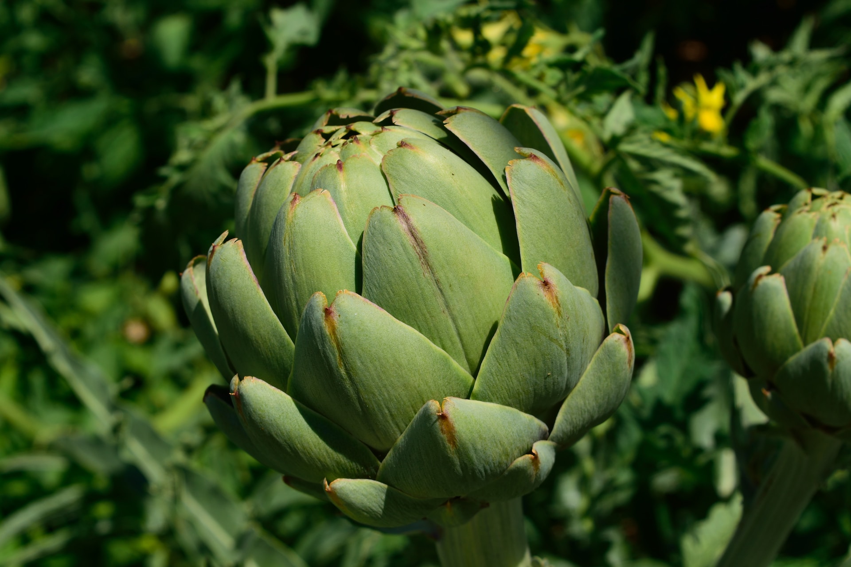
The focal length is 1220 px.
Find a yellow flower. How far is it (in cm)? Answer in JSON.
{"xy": [710, 105], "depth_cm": 46.0}
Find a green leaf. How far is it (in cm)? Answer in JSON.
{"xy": [368, 368], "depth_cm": 25.0}
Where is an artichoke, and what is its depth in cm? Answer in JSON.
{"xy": [416, 309], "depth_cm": 25.5}
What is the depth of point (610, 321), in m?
0.269
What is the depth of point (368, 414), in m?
0.253
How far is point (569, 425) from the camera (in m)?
0.261
